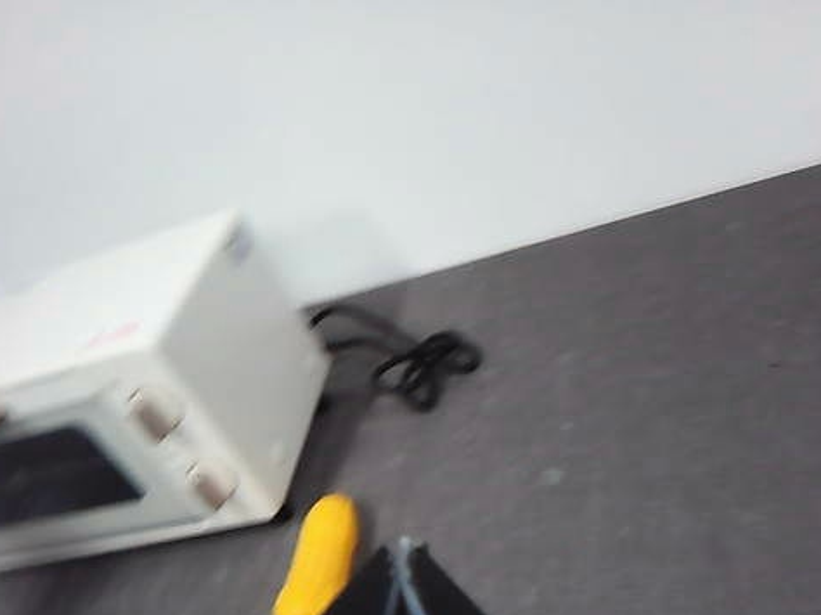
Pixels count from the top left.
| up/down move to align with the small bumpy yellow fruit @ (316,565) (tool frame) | down by 22.2 centimeters |
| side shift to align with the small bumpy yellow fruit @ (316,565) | left by 6.2 centimeters |
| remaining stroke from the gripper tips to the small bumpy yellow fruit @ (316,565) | 35.1 centimeters |
